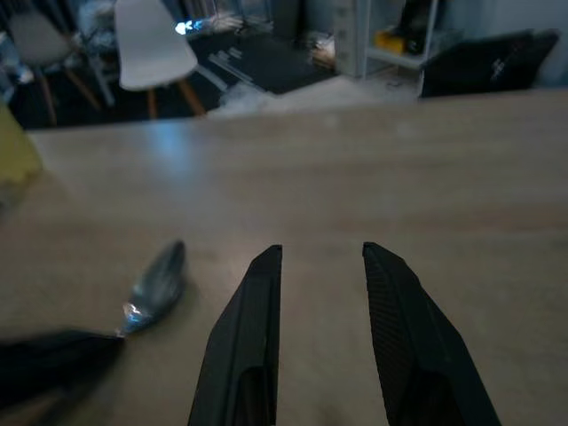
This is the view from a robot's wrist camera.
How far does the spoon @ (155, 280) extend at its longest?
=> Roughly 6 cm at its longest.
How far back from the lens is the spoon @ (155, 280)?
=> That's 23 cm.
